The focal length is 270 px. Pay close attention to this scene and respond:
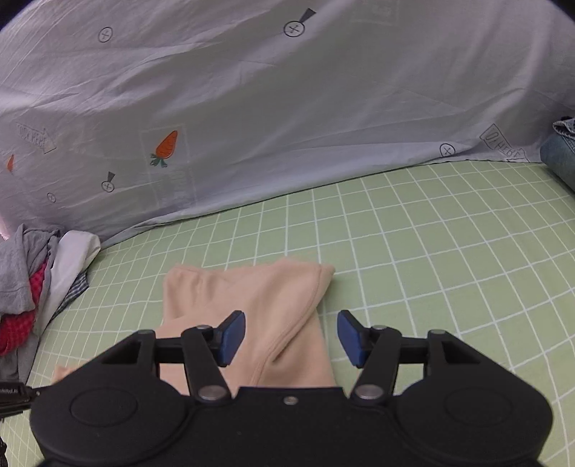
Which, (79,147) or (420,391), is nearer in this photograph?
(420,391)

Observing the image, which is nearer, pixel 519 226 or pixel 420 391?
pixel 420 391

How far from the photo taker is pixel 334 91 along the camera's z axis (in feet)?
1.095

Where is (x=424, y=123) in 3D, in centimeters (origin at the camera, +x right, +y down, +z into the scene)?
(20.2, -19.4, 34.6)

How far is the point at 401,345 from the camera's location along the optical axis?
0.082 meters

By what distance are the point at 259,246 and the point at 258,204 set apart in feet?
0.327

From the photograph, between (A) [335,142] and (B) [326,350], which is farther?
(A) [335,142]

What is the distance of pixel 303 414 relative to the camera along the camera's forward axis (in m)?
0.049

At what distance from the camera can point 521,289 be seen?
0.188m

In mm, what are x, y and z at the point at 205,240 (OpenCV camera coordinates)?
(-128, -12, 374)

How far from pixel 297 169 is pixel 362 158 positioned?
104 mm

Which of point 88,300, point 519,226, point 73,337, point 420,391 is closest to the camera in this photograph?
point 420,391

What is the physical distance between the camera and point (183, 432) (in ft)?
0.135

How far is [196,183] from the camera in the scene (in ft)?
1.386

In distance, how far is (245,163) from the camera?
1.343 feet

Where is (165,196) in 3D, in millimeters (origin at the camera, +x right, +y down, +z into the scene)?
(-227, -92, 429)

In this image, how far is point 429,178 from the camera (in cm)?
34.4

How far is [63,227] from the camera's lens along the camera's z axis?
17.66 inches

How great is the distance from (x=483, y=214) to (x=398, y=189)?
0.405 feet

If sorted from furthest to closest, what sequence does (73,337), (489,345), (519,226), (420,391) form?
(73,337)
(519,226)
(489,345)
(420,391)

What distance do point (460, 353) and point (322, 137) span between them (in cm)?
37.4

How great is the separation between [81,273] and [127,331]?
0.230 metres

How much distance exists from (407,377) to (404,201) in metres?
0.225
